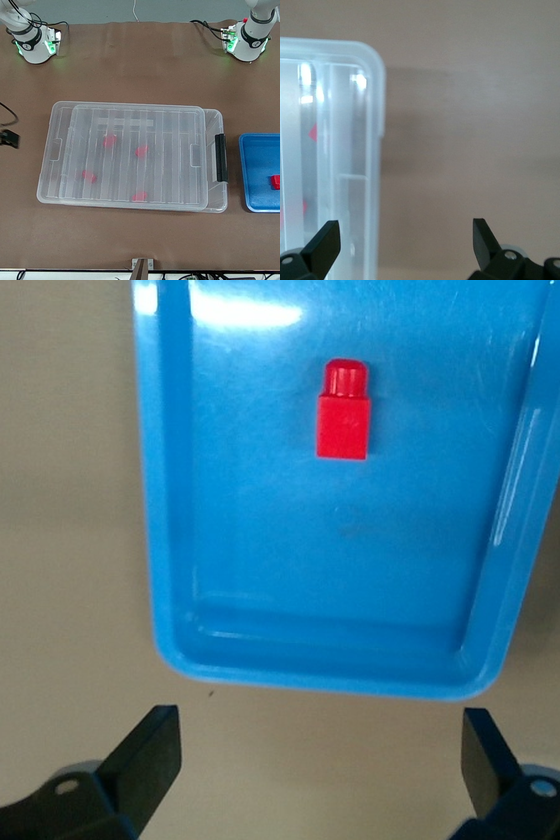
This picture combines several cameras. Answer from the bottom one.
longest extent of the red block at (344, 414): 6 cm
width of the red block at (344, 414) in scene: 3 cm
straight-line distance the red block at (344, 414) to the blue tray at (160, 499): 13 cm
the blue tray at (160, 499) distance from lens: 31 cm
